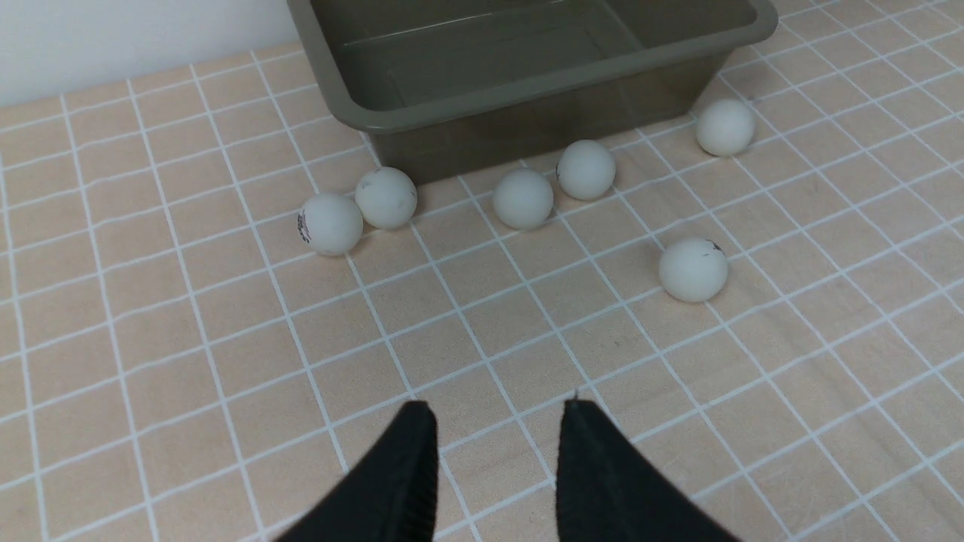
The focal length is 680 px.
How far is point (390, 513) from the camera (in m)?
0.081
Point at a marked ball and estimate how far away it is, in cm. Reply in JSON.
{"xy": [693, 271], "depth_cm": 40.1}
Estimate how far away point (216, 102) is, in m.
0.519
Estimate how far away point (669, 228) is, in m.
0.463
